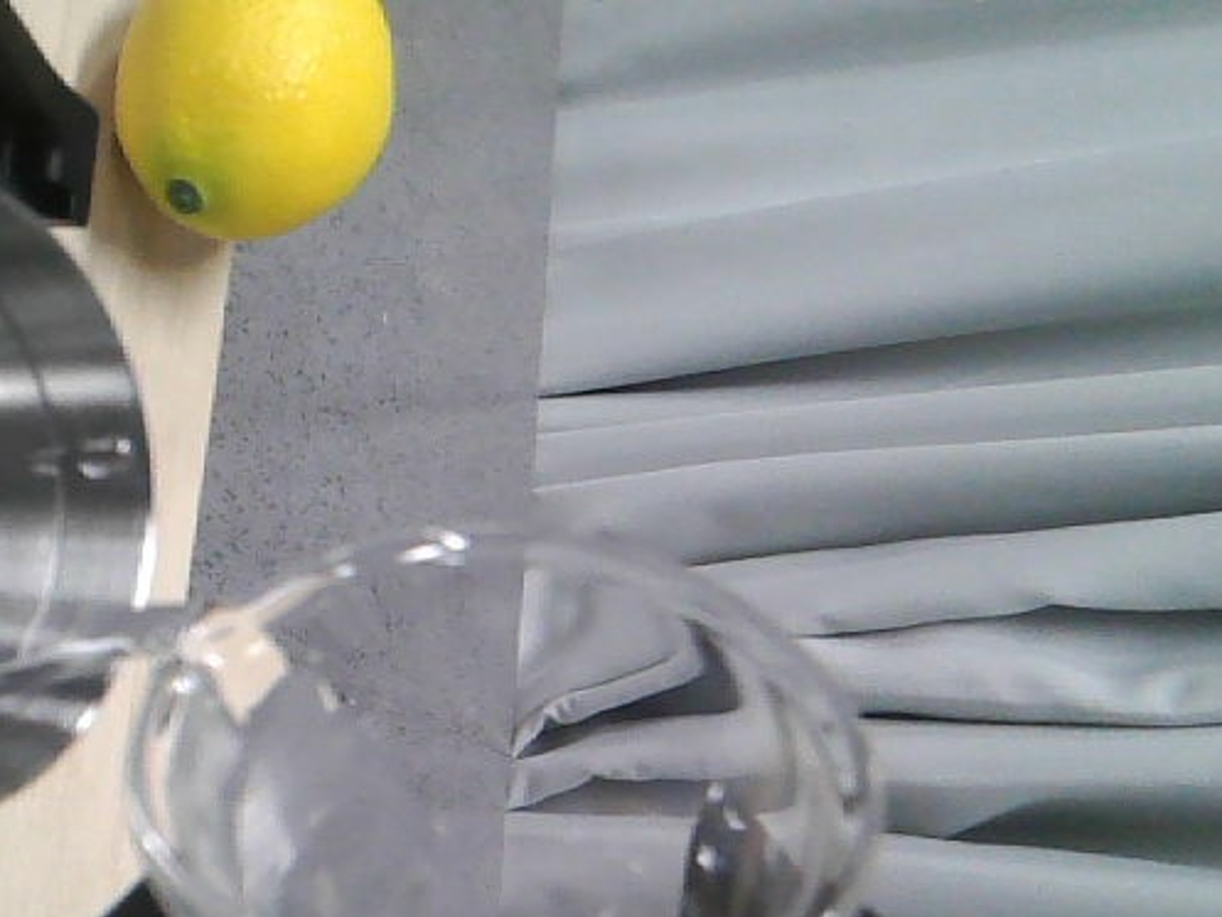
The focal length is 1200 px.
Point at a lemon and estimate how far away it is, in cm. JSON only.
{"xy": [252, 109], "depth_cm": 26.6}
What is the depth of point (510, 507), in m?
0.63
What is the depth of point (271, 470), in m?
0.40
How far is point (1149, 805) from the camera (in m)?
0.51
